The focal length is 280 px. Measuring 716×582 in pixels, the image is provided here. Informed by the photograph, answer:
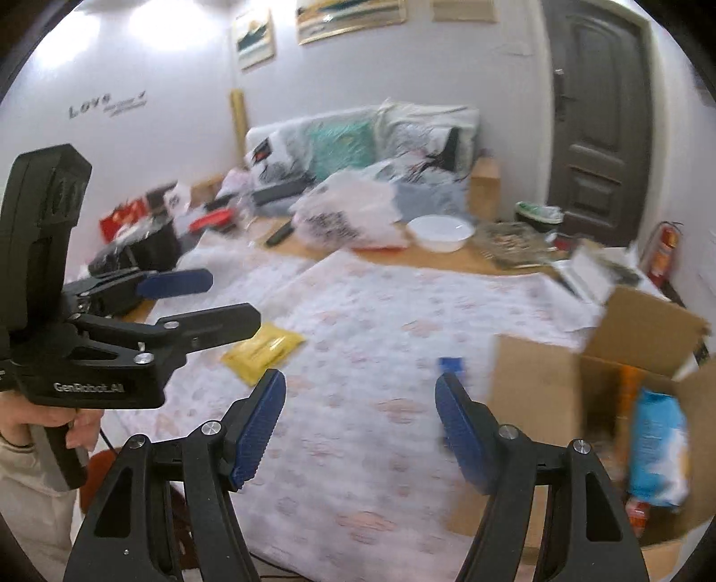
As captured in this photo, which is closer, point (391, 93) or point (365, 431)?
point (365, 431)

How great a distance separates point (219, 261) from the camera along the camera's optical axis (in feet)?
1.713

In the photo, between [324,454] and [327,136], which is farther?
[327,136]

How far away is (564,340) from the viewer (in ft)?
1.024

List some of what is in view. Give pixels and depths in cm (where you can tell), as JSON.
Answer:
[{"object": "open cardboard box", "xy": [537, 394], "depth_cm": 14.6}, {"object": "blue cracker bag", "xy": [657, 451]}, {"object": "yellow packet", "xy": [265, 351], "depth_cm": 34.0}]

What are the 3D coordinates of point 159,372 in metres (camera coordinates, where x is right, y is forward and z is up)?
(-0.069, 0.076, -0.024)

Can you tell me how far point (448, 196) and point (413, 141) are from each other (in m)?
0.455

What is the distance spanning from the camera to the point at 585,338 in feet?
0.990

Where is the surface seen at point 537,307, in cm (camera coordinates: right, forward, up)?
(29.1, 37.5, -0.4)

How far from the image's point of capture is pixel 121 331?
78 mm

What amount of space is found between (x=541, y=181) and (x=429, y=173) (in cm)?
74.5

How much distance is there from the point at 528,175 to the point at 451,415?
70.54 inches

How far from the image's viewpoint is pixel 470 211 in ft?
3.211

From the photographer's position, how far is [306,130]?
1602 millimetres

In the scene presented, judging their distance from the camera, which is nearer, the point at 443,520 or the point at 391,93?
the point at 443,520

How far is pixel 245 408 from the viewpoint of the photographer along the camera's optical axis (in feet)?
0.276

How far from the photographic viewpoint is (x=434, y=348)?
34.0cm

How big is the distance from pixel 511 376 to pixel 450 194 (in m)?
1.235
